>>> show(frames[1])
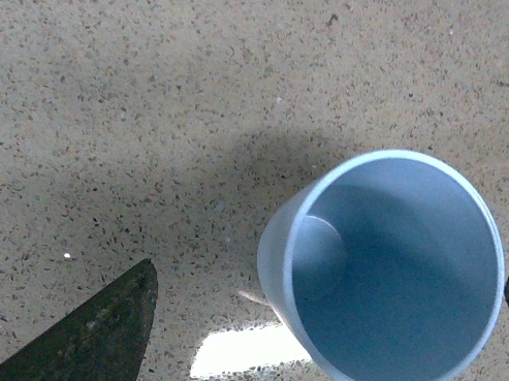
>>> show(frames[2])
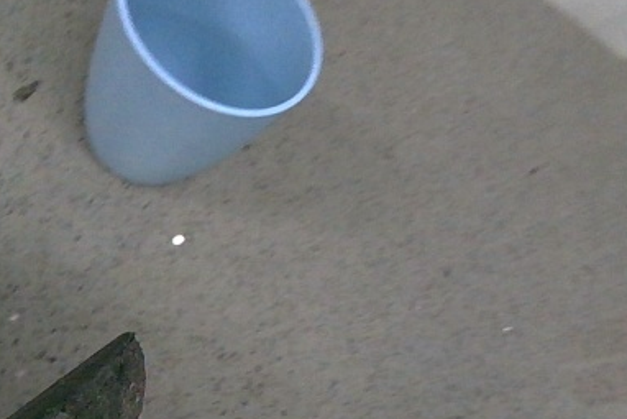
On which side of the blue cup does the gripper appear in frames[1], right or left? Left
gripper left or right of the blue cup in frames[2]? Right
